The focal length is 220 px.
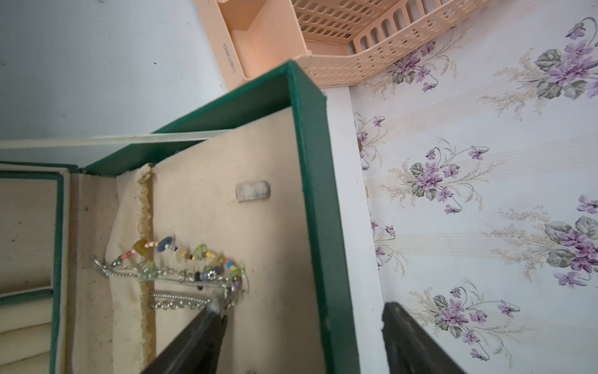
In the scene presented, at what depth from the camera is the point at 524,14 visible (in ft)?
1.026

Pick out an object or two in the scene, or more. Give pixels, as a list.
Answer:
- lid [306,135]
- chain [186,281]

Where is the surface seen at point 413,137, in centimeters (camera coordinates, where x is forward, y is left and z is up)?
(42.7, -22.1, 9.0)

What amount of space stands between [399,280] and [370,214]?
0.456 feet

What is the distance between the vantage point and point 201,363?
0.267 feet

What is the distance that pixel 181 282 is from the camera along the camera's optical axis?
128 millimetres

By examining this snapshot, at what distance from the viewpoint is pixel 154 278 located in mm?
141

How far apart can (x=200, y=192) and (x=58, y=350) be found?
4.85 inches

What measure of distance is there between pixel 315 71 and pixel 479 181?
310 millimetres

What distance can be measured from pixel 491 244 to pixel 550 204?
0.295 feet

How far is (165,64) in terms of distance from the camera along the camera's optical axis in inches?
9.59

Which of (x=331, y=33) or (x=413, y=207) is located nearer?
(x=331, y=33)

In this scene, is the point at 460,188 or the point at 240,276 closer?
the point at 240,276

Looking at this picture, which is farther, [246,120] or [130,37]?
[130,37]

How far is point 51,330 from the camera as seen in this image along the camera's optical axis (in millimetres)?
133

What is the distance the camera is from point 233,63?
257 mm

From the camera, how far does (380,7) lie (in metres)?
0.385

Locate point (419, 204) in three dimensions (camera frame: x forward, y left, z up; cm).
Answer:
(42.5, -23.2, -3.1)
